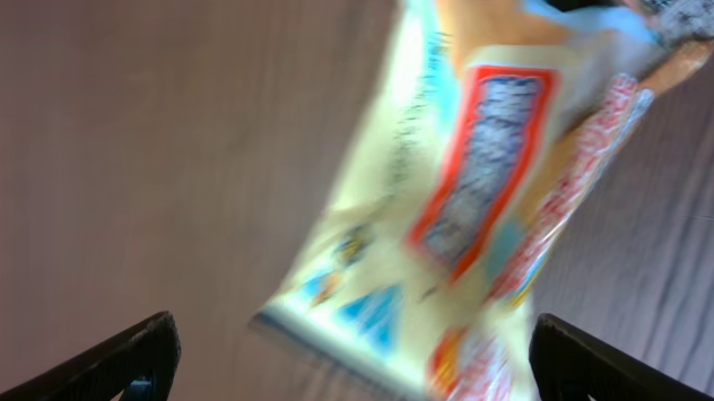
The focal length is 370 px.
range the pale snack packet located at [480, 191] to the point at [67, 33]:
290 millimeters
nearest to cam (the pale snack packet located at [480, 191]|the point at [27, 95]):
The pale snack packet located at [480, 191]
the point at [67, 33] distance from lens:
247 millimeters
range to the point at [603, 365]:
69 millimeters
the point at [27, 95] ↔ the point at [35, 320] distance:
174 millimeters
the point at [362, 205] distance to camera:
191 millimeters
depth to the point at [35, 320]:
285 millimeters
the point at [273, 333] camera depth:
220 millimeters
